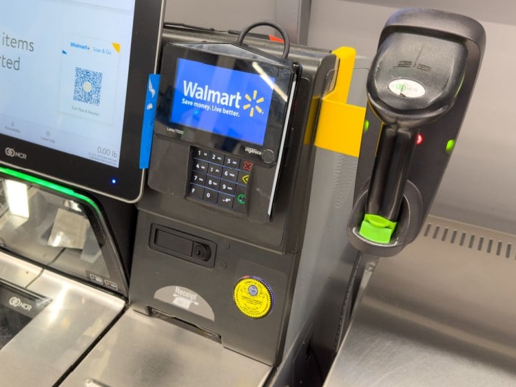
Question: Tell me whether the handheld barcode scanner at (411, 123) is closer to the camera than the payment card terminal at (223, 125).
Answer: yes

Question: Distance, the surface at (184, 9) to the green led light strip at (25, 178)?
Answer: ~47.2 centimetres

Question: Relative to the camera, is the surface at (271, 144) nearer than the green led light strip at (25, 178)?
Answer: yes

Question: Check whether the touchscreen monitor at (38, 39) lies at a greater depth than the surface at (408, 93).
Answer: yes

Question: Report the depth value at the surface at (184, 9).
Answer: ~127.3 centimetres

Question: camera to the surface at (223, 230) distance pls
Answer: ~87.1 centimetres

